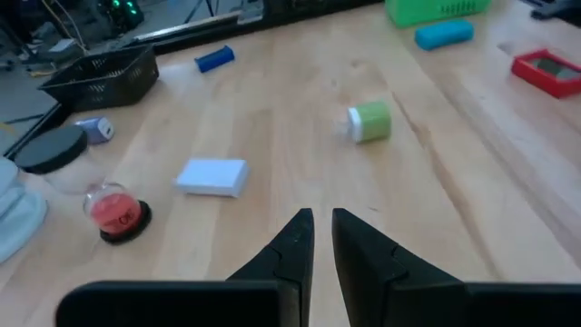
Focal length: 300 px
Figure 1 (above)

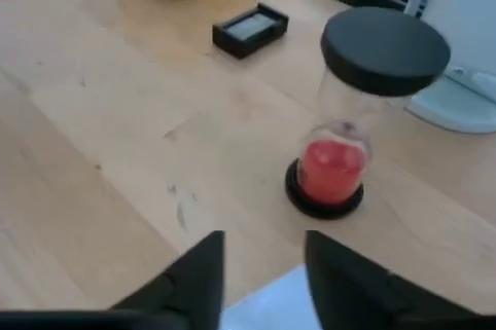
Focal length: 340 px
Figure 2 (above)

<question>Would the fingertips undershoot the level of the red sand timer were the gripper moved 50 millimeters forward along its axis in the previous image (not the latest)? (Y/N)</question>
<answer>Y</answer>
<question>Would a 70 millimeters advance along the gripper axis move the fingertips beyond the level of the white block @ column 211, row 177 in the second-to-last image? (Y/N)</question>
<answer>N</answer>
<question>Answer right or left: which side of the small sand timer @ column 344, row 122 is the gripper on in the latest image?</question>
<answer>Left</answer>
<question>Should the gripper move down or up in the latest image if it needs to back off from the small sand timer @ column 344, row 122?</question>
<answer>Down</answer>
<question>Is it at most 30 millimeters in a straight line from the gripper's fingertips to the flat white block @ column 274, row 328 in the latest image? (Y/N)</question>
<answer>N</answer>
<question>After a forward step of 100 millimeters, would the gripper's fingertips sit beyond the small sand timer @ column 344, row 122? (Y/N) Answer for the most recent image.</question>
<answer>Y</answer>
